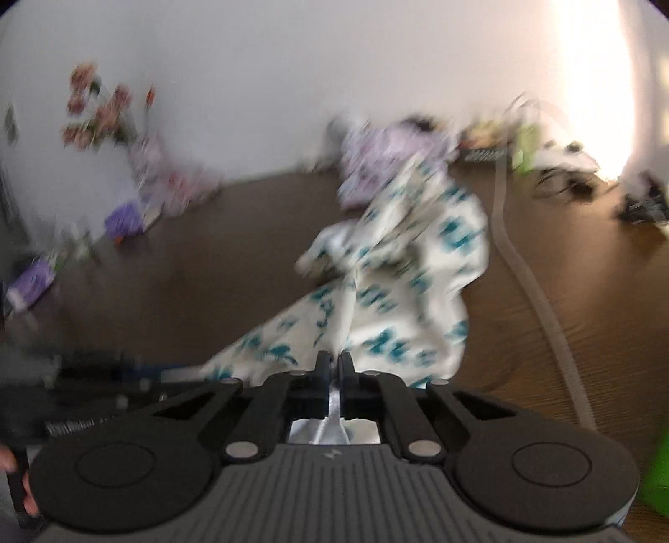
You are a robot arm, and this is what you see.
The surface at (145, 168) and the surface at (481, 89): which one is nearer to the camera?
surface at (481, 89)
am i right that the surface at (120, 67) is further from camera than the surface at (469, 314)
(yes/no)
yes
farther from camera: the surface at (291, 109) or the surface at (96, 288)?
surface at (291, 109)
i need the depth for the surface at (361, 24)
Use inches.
20.3
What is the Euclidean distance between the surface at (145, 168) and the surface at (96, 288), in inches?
20.7
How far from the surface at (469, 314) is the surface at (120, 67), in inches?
48.1
